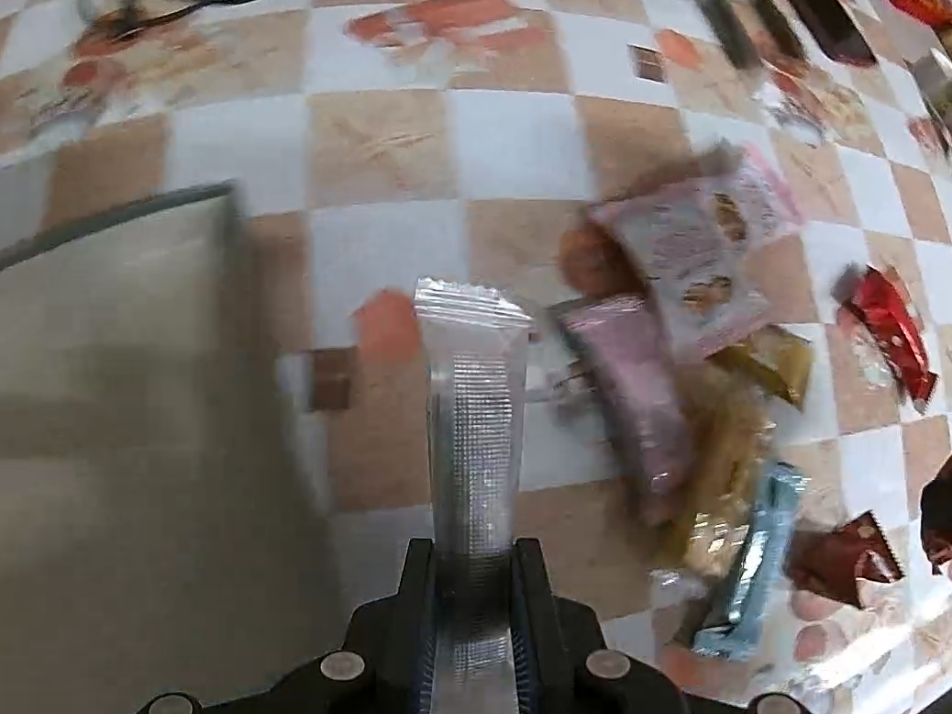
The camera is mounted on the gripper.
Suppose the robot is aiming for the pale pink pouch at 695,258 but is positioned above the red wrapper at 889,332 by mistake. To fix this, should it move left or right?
left
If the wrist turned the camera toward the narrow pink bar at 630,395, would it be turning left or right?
right
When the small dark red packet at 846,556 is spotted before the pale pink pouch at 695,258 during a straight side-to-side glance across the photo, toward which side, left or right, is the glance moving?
left
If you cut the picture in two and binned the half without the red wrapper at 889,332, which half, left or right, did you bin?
left
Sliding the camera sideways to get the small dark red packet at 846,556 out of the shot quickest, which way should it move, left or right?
left
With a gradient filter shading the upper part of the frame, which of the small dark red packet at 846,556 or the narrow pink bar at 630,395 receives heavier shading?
the narrow pink bar
